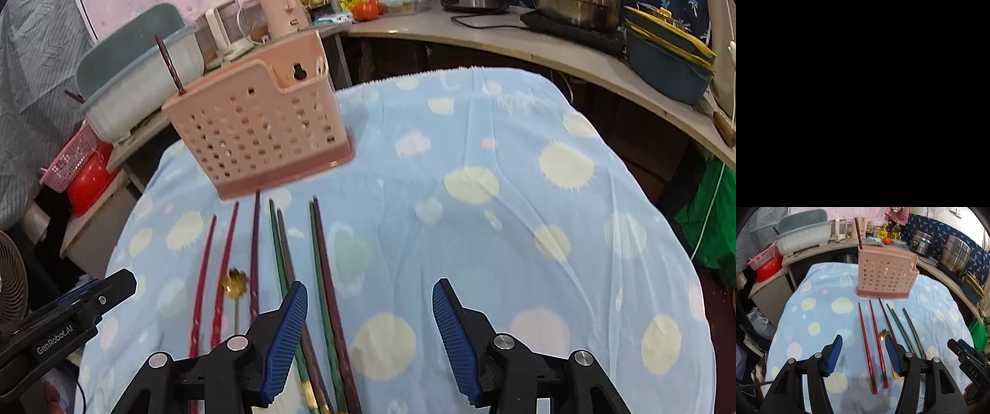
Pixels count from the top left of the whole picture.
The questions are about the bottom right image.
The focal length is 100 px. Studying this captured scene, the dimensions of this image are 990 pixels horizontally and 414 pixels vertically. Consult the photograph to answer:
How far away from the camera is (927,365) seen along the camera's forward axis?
63mm

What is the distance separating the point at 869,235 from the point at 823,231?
617 mm

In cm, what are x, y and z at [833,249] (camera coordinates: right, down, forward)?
(-18.6, -38.1, 50.8)

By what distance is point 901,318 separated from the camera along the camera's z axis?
0.262 m

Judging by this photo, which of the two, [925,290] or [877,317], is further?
[925,290]

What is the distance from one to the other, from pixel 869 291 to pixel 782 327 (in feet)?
0.926

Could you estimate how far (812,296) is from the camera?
0.287m

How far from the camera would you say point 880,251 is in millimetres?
249

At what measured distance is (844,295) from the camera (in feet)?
0.994

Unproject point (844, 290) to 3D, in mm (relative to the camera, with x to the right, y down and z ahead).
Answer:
(-63, -65, 317)

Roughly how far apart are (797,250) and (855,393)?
76.1 cm

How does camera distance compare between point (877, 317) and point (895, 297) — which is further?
point (895, 297)

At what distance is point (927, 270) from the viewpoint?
0.530 m

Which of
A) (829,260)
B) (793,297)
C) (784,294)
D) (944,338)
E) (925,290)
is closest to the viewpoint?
(944,338)

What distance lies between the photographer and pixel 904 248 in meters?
0.860

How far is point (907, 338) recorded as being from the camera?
220mm

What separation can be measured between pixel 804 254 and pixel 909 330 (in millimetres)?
619
